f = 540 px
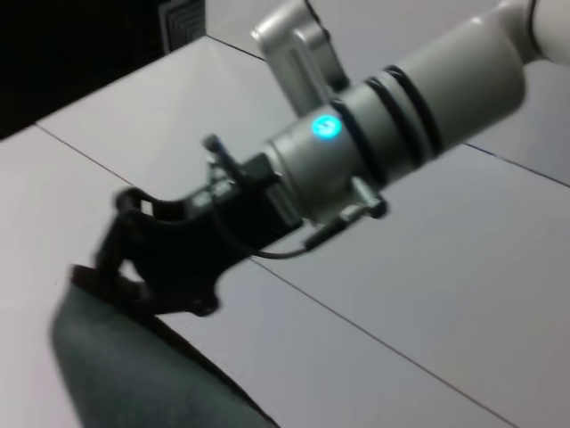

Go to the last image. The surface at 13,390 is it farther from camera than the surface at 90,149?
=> nope
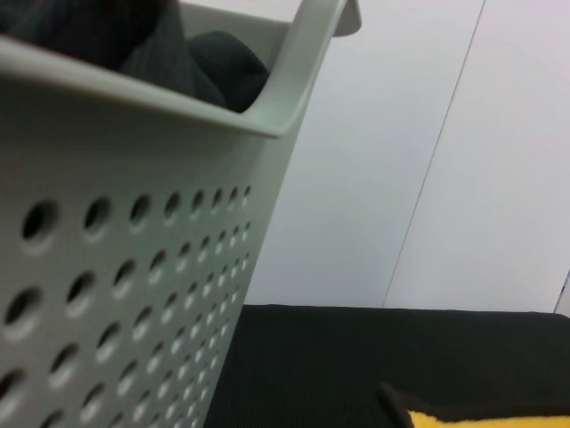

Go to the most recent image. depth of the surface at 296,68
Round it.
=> 14 cm
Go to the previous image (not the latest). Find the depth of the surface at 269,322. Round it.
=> 60 cm
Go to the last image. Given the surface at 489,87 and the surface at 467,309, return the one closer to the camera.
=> the surface at 489,87
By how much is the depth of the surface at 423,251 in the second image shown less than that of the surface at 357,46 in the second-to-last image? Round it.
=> 18 cm
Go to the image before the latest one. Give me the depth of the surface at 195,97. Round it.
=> 89 cm
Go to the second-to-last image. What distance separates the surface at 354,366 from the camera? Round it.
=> 57 cm
